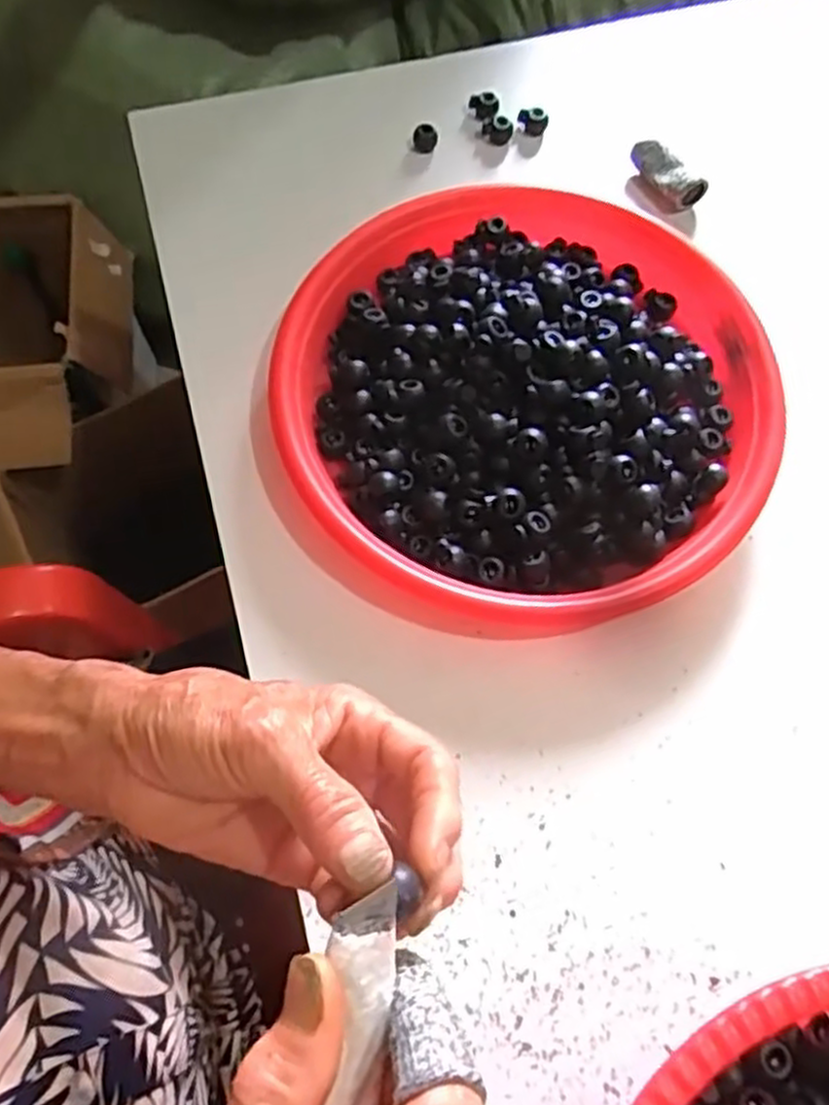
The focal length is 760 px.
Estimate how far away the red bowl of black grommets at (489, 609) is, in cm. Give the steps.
Opposite edges: (268, 412), (784, 412)
Physical span ≈ 26.8 cm
Apparent span = 784 - 268 = 516 px
Distance from the camera = focal length * physical span / apparent span = 760 * 26.8 / 516 = 39.5 cm
